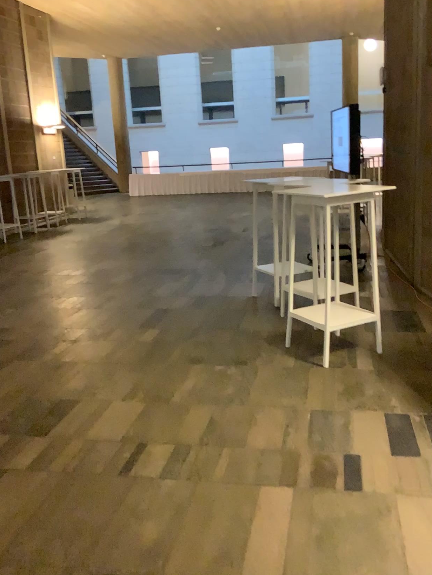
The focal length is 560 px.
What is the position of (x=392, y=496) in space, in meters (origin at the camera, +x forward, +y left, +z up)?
(2.40, -0.75, -0.89)

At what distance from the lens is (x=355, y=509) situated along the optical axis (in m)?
2.34

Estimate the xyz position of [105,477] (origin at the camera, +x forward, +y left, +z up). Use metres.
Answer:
(2.68, 0.52, -0.89)

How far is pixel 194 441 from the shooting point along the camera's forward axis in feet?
9.72

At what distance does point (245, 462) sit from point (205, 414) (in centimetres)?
55

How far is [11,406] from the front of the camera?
348 cm

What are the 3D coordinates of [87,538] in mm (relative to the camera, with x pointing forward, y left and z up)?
(2273, 509, -994)

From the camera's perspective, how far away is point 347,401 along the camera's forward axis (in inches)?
130

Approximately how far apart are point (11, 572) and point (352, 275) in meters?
3.26

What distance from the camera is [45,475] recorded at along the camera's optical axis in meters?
2.73

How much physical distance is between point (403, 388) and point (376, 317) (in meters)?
0.66

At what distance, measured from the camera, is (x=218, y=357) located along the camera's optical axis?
13.4 ft

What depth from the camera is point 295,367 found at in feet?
12.6

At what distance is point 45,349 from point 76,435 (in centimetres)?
149

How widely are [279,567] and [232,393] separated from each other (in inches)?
58.4

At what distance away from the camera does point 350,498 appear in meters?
2.41

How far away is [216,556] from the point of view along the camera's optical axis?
83.7 inches
